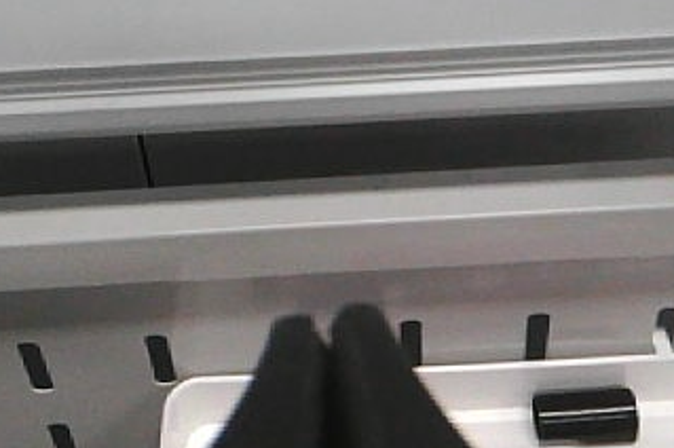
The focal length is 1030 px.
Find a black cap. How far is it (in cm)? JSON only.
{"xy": [569, 415], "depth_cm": 32.7}
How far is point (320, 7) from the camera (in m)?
0.264
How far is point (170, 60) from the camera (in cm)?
27.8
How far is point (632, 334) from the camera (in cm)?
34.7
